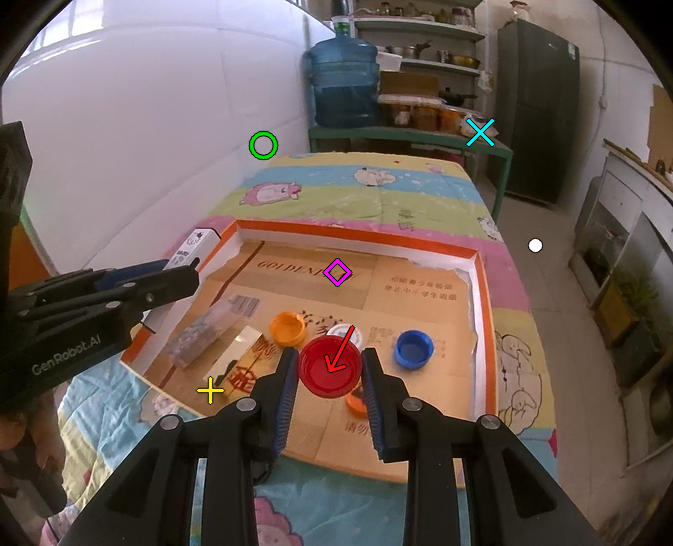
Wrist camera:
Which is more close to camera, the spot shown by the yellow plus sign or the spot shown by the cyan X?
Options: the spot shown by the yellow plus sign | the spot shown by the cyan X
the spot shown by the yellow plus sign

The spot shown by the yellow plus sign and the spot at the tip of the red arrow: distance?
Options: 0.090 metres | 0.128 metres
0.128 metres

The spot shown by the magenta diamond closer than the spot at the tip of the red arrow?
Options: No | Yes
No

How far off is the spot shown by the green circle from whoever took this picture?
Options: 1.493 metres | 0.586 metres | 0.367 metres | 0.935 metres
0.586 metres

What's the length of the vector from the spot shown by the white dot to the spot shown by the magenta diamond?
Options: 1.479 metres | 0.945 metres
1.479 metres

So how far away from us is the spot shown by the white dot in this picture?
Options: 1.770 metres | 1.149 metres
1.149 metres

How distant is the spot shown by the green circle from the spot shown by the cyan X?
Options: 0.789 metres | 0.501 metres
0.789 metres

